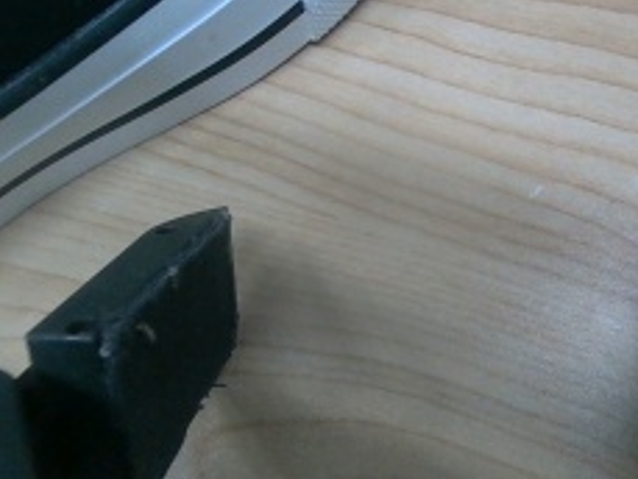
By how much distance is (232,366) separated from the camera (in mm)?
106

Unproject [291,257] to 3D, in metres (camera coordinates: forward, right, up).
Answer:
(0.113, -0.005, -0.003)

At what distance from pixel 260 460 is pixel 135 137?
66 millimetres

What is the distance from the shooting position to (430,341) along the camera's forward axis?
102 millimetres

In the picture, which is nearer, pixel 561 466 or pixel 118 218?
pixel 561 466

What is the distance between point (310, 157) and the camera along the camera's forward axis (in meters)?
0.122

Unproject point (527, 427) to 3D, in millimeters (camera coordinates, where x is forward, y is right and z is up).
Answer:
(94, 34, -30)

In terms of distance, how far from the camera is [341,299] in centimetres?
10.8

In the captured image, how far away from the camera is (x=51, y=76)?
9.7cm

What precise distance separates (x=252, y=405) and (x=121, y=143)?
0.188 ft

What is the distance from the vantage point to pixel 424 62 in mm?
128

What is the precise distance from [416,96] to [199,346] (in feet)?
0.232

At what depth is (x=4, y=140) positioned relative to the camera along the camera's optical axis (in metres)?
0.100

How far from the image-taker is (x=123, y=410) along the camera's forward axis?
65 mm

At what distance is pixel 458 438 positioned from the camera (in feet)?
0.312

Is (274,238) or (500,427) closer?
(500,427)

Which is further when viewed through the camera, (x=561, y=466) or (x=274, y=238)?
(x=274, y=238)

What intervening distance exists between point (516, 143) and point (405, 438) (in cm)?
6.0

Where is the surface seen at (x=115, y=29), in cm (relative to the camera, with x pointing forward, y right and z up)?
(9.9, -3.1, 3.3)
